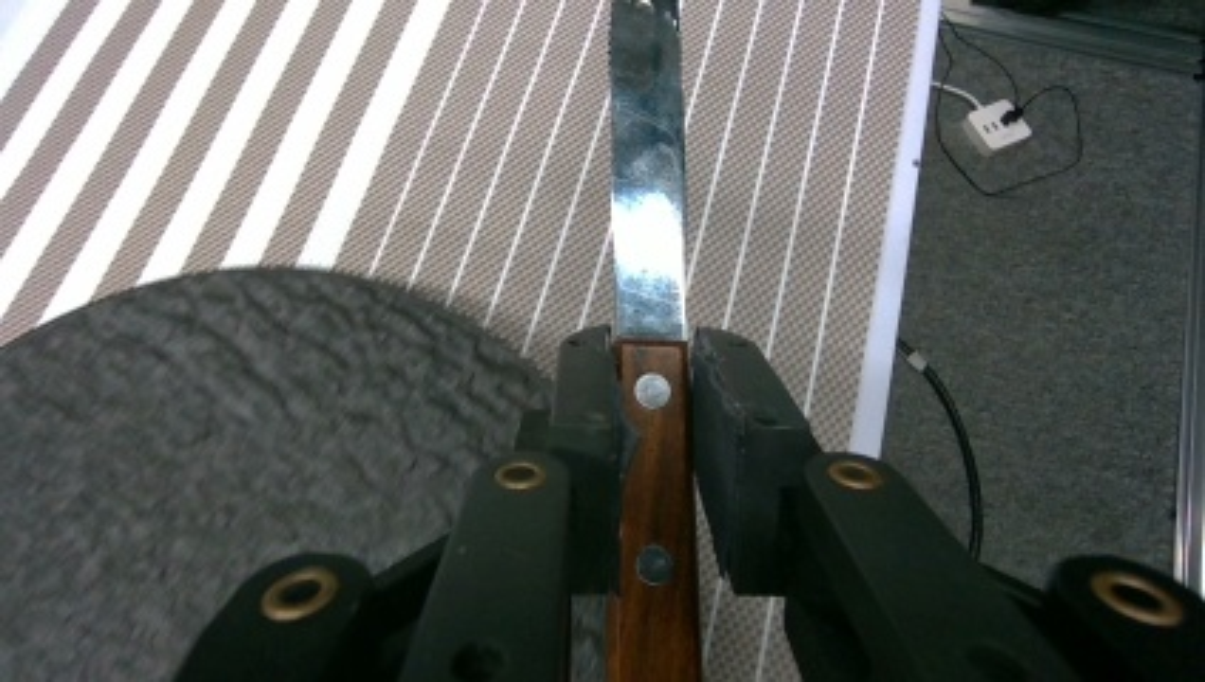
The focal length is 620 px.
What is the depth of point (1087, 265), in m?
0.852
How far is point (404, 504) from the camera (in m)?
0.144
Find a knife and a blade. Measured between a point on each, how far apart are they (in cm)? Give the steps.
Knife: pixel (655, 649), depth ≈ 8.2 cm
Blade: pixel (646, 49), depth ≈ 10.1 cm
Gap across the image ≈ 8.9 cm
Depth gap = 10.1 − 8.2 = 1.9 cm
Total distance = √(gap across the image² + depth gap²) = √(8.9² + 1.9²) = 9.1 cm
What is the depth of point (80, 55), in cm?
21.1
